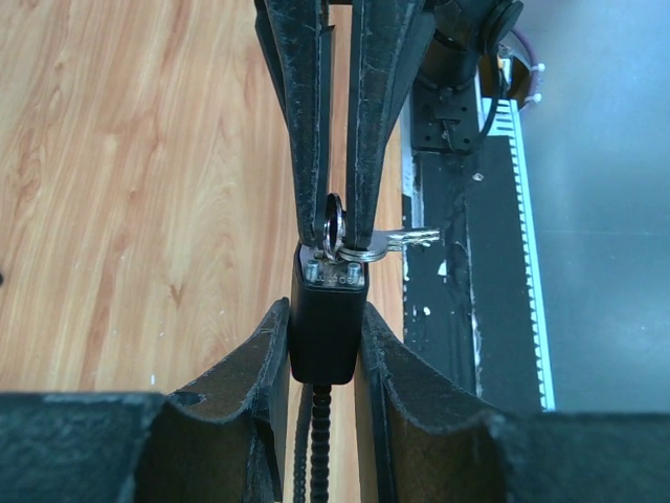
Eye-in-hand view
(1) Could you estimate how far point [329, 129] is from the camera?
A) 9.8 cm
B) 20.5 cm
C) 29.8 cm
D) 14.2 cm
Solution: A)
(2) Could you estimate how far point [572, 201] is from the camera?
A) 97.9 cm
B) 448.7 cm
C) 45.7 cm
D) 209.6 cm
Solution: C)
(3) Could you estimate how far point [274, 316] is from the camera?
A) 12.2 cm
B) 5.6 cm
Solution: A)
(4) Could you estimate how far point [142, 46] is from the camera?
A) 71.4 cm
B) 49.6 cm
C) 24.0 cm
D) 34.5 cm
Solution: B)
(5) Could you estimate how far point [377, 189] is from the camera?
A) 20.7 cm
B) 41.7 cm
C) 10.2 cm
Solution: C)
